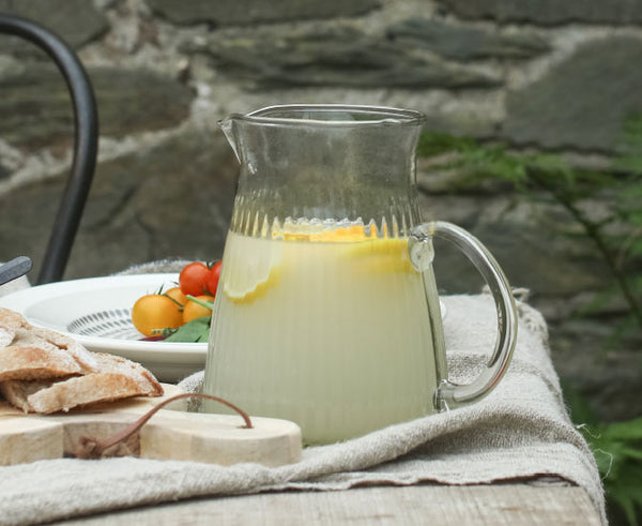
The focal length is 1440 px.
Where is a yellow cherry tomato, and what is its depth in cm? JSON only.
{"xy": [155, 314], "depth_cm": 111.2}
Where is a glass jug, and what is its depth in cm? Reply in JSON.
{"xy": [338, 275], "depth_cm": 82.1}
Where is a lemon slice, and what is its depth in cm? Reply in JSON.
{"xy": [382, 255], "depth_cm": 83.1}
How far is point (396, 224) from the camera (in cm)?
84.1
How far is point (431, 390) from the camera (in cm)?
85.0
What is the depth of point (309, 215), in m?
0.829
